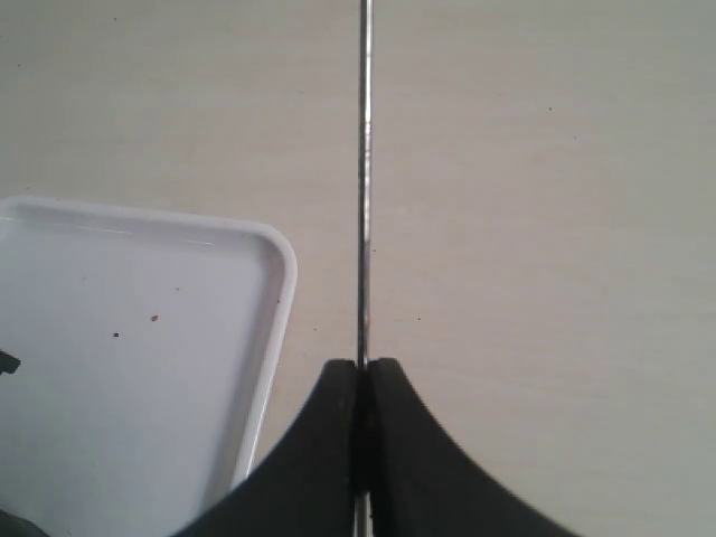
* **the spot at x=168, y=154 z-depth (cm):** 32.7
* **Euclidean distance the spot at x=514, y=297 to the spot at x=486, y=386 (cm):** 4.6
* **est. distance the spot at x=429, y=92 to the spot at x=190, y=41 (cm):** 16.4
